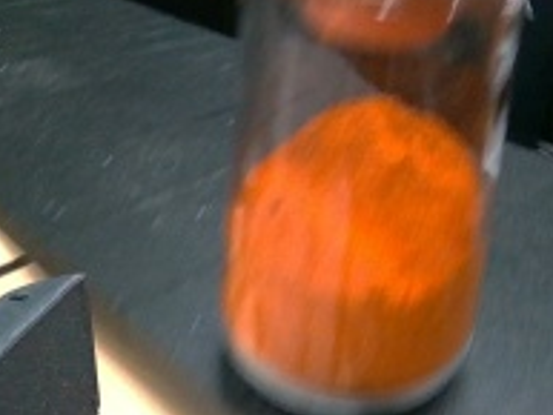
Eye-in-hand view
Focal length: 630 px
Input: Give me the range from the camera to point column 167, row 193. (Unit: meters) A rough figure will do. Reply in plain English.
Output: In this image, the depth of point column 167, row 193 is roughly 0.26 meters.
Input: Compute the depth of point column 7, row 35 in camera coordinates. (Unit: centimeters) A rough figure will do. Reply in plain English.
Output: Seen from the camera, point column 7, row 35 lies at a depth of 43 centimeters.
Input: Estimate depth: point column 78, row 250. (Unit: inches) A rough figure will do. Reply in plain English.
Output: Relative to the camera, point column 78, row 250 sits at a depth of 9 inches.
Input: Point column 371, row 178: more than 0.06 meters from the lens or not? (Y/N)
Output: Y
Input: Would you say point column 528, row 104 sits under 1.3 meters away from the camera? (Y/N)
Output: N
